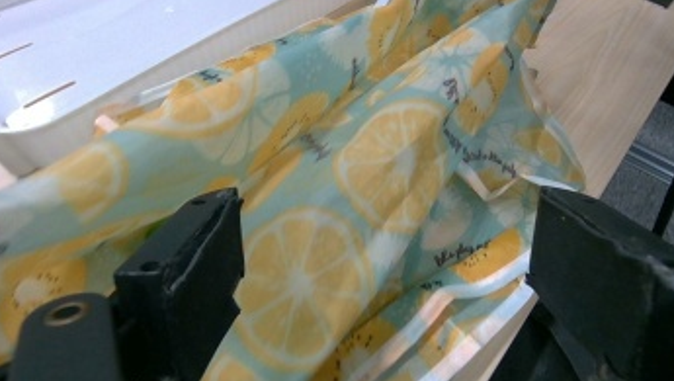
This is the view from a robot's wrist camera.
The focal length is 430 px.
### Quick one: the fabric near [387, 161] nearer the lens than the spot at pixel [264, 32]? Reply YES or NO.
YES

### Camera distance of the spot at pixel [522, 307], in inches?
8.0

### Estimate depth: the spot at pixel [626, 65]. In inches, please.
13.3

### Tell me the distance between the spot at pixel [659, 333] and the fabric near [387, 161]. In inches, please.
5.2

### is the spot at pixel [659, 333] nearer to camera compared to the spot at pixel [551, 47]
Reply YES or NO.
YES

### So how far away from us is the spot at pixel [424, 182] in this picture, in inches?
7.7

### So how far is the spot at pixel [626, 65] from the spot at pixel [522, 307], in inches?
10.2

